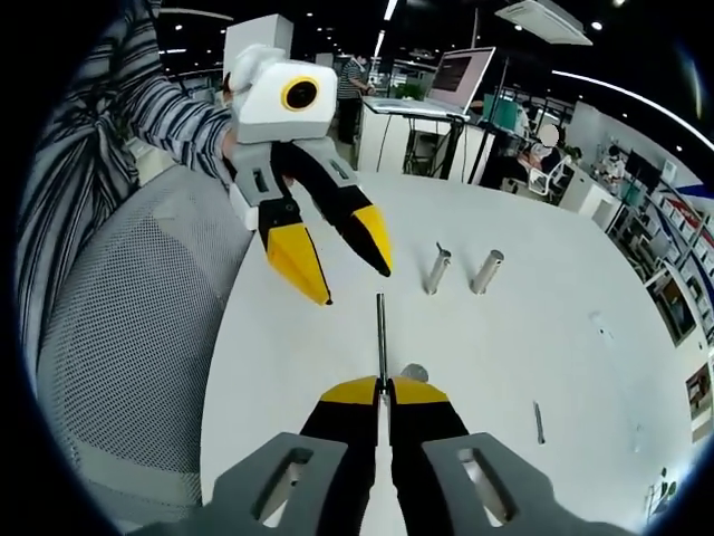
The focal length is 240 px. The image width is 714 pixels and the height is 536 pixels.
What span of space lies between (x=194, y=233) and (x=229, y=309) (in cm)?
11.1

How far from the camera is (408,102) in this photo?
2.024 feet

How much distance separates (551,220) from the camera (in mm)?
528

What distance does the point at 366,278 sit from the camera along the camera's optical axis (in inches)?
11.60

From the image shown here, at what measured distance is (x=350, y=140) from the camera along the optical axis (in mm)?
3201

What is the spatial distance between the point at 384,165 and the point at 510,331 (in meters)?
2.007

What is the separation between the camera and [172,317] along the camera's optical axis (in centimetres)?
18.8

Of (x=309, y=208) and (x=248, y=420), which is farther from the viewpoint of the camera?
(x=309, y=208)

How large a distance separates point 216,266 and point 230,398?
17.7 cm

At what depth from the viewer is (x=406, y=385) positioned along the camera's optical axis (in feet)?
0.331

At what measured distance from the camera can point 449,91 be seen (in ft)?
1.767

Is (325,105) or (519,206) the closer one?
(325,105)

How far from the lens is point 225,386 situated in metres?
0.175

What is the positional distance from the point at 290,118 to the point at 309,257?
0.105 meters

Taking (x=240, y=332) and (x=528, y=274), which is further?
(x=528, y=274)

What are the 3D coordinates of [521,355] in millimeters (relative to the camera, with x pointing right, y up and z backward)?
(182, -100, -233)

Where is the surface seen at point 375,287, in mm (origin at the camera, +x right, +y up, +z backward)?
(4, -17, -286)
